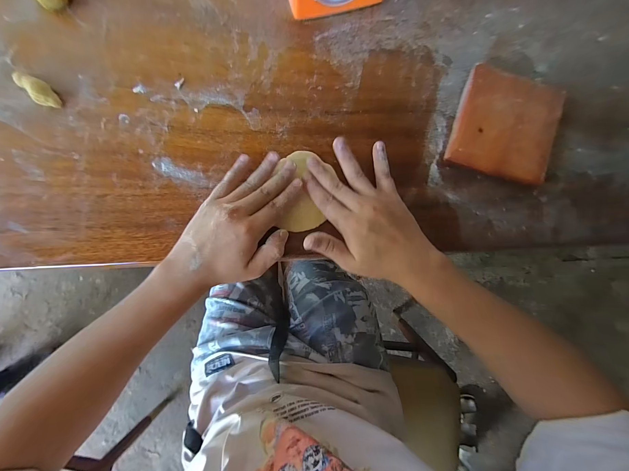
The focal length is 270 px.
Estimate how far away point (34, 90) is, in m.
0.327
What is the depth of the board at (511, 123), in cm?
33.8
